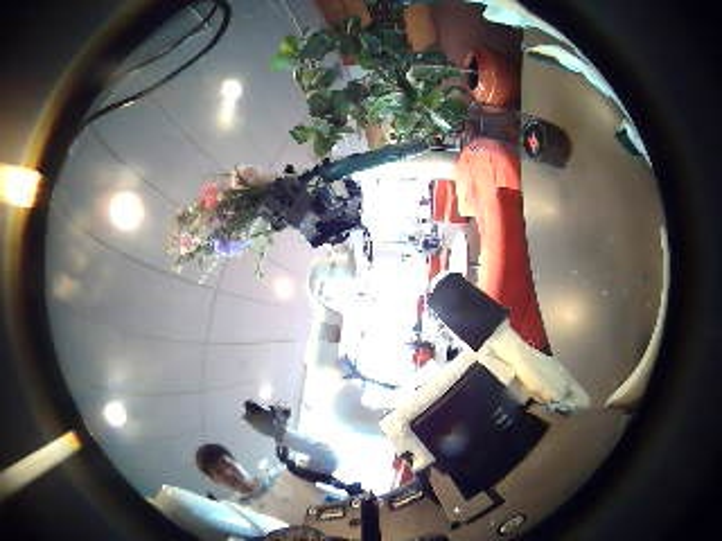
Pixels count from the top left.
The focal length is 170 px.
the depth at the spot at column 285, row 210?
Answer: about 0.8 feet
How far from the spot at column 490, row 264 is the spot at column 247, row 343?
Answer: about 8.3 feet
camera to the spot at column 283, row 278 longer than camera to the spot at column 253, row 298? Yes or no?
Answer: yes
Relative to the camera, is the spot at column 490, row 264 nearer than the spot at column 301, row 312? Yes or no?
Answer: yes
Find the depth of the spot at column 219, row 307.
Answer: about 4.8 feet
distance camera the spot at column 247, row 343
Answer: about 5.8 feet
